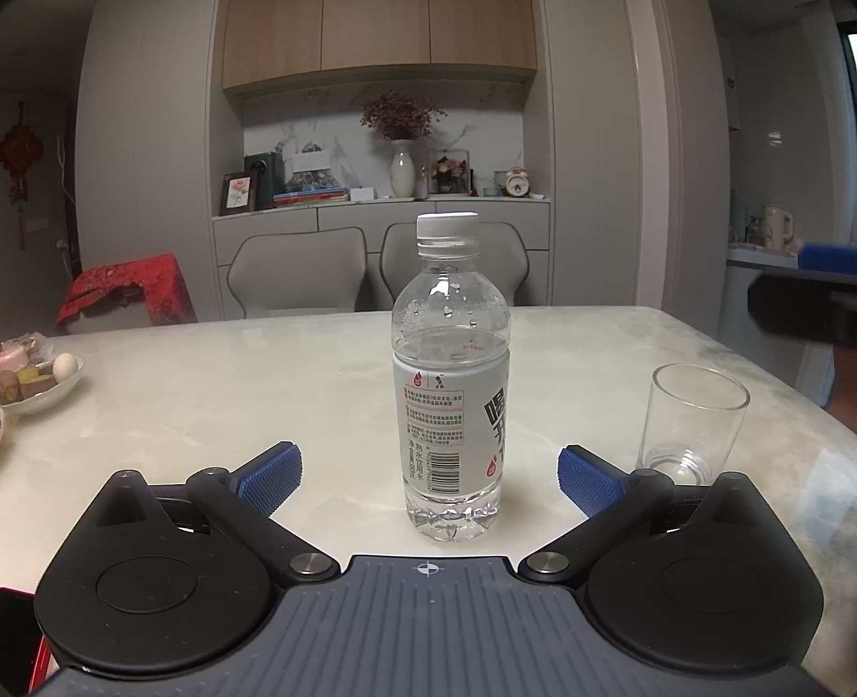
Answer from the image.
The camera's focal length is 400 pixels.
Measure the width of the bottle @ column 451, row 376 from the image. Spell it out.
=> five centimetres
Say the depth of the table @ column 215, row 386. Spell it out.
=> forty-three centimetres
distance the bottle @ column 451, row 376 and the table @ column 215, row 386
Spell it out.
=> thirty-six centimetres
distance from camera to the bottle @ column 451, row 376? Spell it out.
=> seventeen centimetres
